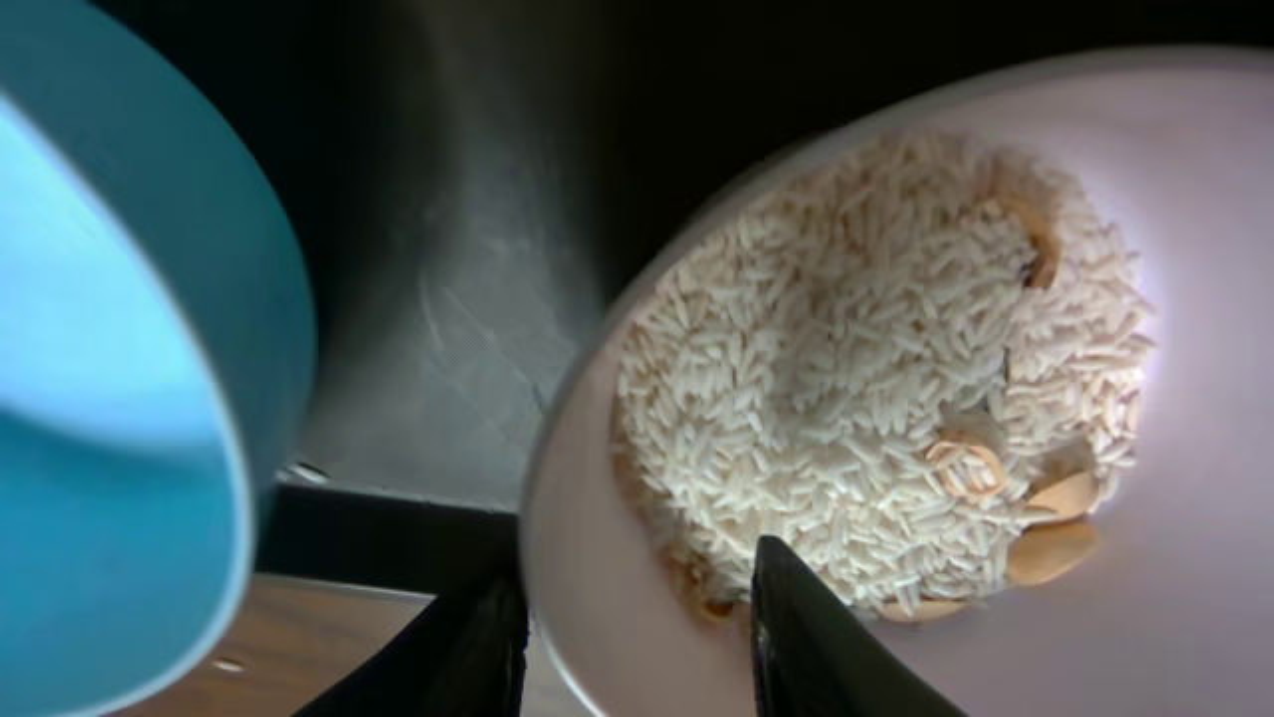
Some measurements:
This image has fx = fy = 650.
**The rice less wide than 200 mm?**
yes

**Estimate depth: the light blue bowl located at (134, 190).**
approximately 68 mm

